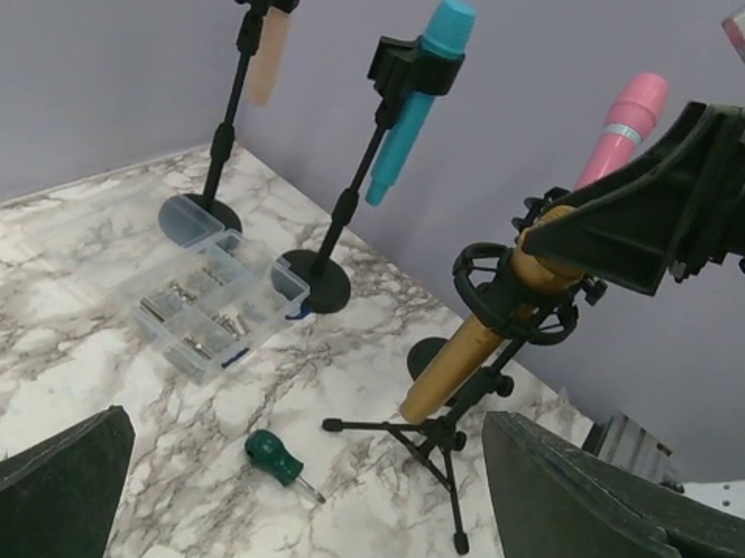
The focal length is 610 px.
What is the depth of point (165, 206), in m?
0.796
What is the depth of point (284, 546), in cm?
55.7
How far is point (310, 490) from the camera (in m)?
0.604
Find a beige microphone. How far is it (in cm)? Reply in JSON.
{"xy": [264, 70], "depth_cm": 71.0}
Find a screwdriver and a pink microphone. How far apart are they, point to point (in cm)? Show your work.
Screwdriver: pixel (267, 452), depth: about 58.5 cm
Pink microphone: pixel (635, 114), depth: about 56.5 cm
Offset across the image: about 46.9 cm
Depth offset = 58.5 - 56.5 = 2.0 cm
Distance = sqrt(offset across the image^2 + depth offset^2) = sqrt(46.9^2 + 2.0^2) = 46.9 cm
